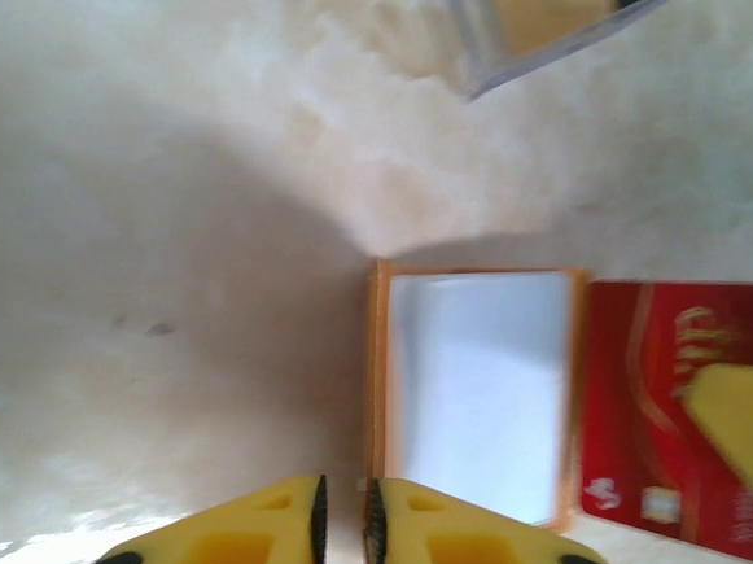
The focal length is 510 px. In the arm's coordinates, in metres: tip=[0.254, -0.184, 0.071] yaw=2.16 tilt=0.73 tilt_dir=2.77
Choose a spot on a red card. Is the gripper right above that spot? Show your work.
Red card: at (656, 479)
Where the gripper would land: (224, 426)
Error right in the image ~ 0.125 m
Error up in the image ~ -0.024 m
Image right, in the arm's axes = (cos(yaw), sin(yaw)) = (cos(2.16), sin(2.16)) = (-0.556, 0.831)
Image up, in the arm's axes = (-sin(yaw), cos(yaw)) = (-0.831, -0.556)
Move = error right * image right + error up * image up = 0.125 * (-0.556, 0.831) + (-0.024) * (-0.831, -0.556) = (-0.050, 0.117) m
New position = tip + move = (0.254, -0.184) + (-0.050, 0.117) = (0.204, -0.067) m
Distance to move = sqrt((-0.050)**2 + 0.117**2) = 0.127 m
Lined up (within 0.02 m)? 0.127 >= 0.02, so no
